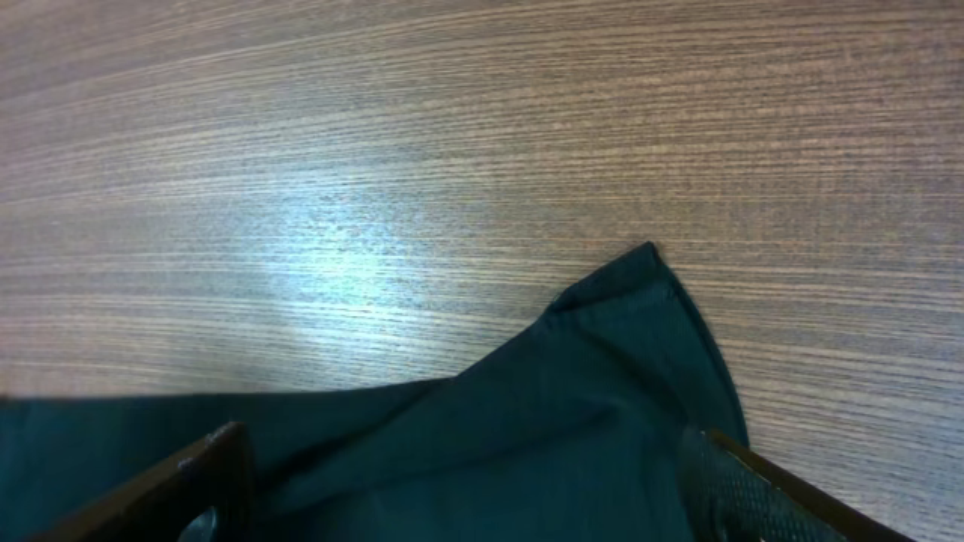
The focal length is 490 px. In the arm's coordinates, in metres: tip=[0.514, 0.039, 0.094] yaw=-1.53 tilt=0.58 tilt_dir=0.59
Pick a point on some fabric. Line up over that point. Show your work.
Fabric: at (517, 450)
Where the gripper would land: (561, 374)
Gap right in the image: about -0.018 m
Gap up in the image: about -0.032 m
Image right, in the arm's axes = (cos(yaw), sin(yaw)) = (cos(-1.53), sin(-1.53)) = (0.041, -0.999)
Image up, in the arm's axes = (-sin(yaw), cos(yaw)) = (0.999, 0.041)
Move = gap right * image right + gap up * image up = -0.018 * (0.041, -0.999) + (-0.032) * (0.999, 0.041) = (-0.033, 0.017) m
New position = tip + move = (0.514, 0.039) + (-0.033, 0.017) = (0.481, 0.056) m
Distance to move = sqrt((-0.033)^2 + 0.017^2) = 0.037 m
Lined up already (within 0.02 m)? 0.037 >= 0.02, so no
